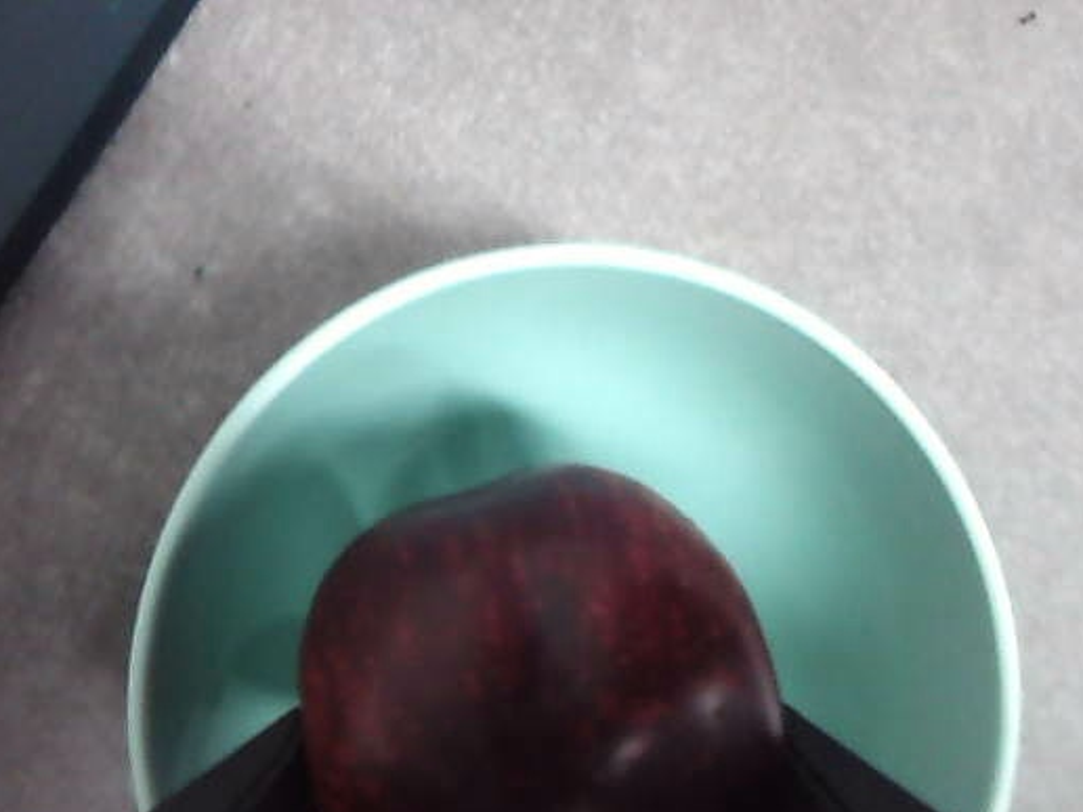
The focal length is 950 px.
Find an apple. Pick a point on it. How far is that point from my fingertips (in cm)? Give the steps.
Where the fingertips would meet: at (548, 731), depth ≈ 12.3 cm
Apple: at (540, 712), depth ≈ 9.7 cm
Forward = object depth - fingertip depth = 9.7 - 12.3 = -2.6 cm
Right of the fingertips ≈ -0.1 cm
Down from the fingertips ≈ -0.8 cm
Total distance = sqrt(forward^2 + right^2 + down^2) = sqrt((-2.6)^2 + (-0.1)^2 + (-0.8)^2) = 2.7 cm
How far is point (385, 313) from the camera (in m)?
0.130
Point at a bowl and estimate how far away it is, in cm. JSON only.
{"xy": [643, 364], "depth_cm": 15.5}
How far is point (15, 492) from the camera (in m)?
0.179
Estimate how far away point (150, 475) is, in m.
0.181
